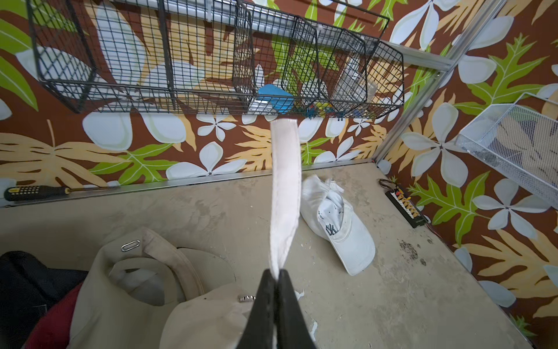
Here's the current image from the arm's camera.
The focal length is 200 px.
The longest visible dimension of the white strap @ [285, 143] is 70 millimetres.
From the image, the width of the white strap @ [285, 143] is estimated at 13 millimetres.
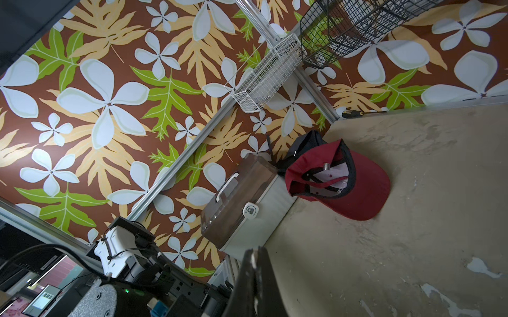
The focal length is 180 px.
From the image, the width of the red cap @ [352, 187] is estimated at 161 millimetres.
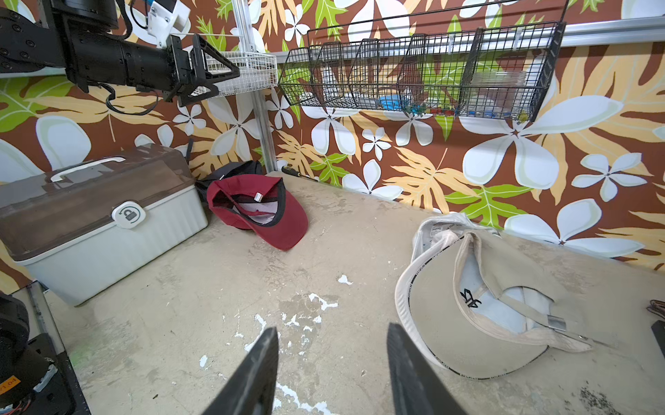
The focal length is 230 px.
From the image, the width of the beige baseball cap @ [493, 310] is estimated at 232 millimetres.
